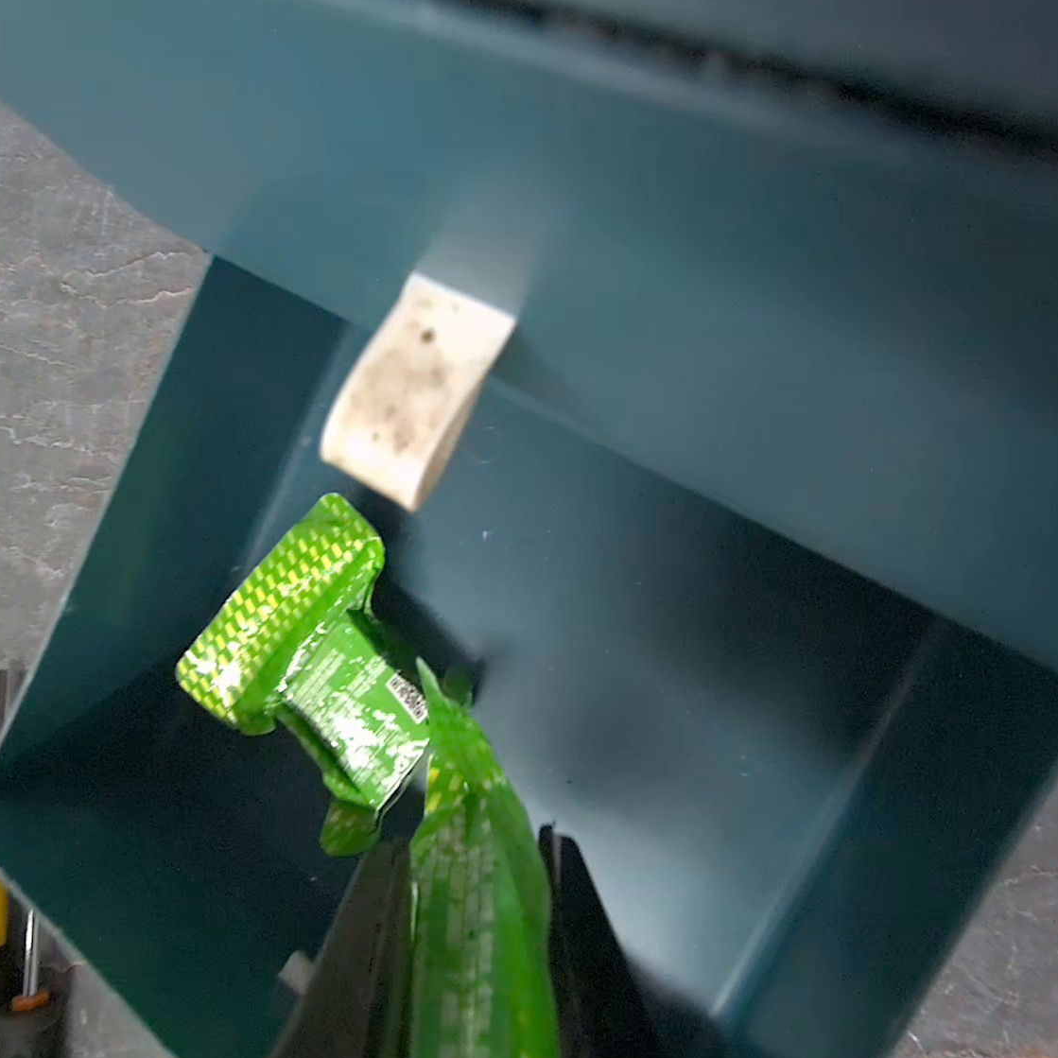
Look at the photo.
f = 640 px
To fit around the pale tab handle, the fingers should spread 14 mm.
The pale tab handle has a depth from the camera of 70 mm.
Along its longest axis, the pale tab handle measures 23 mm.
